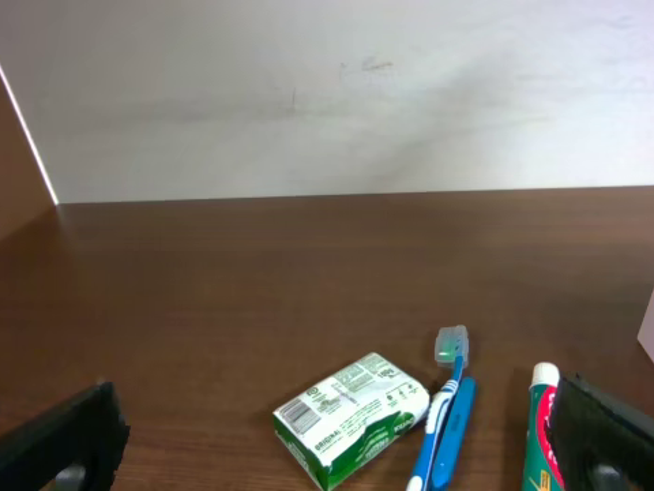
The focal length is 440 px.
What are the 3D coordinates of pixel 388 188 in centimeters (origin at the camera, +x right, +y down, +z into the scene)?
(8.8, -8.0, 62.5)

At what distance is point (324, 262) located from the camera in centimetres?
48.0

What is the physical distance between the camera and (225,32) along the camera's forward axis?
559 mm

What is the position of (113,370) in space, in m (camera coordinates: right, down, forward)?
(-0.175, 0.102, 0.367)

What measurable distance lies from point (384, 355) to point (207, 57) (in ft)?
1.476

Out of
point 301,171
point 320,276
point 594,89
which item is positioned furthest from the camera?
point 301,171

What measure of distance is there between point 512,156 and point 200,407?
0.483 metres

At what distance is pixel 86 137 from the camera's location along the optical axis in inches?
26.11

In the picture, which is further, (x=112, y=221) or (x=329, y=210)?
(x=112, y=221)

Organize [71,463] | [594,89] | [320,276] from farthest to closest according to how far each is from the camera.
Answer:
[594,89] → [320,276] → [71,463]

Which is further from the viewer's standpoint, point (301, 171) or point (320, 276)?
point (301, 171)

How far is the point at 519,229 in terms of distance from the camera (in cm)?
49.8

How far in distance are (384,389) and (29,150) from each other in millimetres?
679

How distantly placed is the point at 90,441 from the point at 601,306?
1.308ft

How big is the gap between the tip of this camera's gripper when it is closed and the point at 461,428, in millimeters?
203

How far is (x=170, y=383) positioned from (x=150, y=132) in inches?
16.62

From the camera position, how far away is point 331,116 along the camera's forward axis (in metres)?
0.588

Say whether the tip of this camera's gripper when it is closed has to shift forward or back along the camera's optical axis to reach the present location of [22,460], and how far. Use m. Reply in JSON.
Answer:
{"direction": "back", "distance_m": 0.028}

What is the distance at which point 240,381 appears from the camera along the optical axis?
0.339 meters

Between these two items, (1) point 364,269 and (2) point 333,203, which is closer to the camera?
(1) point 364,269

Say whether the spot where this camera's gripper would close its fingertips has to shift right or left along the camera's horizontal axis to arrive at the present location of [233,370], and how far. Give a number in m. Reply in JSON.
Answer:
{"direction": "left", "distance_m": 0.075}

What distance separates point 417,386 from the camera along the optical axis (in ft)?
0.919

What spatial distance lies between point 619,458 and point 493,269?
0.383 metres

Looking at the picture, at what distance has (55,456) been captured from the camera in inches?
2.92

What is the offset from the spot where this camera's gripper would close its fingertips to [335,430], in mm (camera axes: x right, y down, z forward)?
(3, 71, 155)

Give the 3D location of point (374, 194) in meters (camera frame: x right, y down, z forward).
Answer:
(0.067, -0.072, 0.628)

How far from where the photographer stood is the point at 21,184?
0.669m
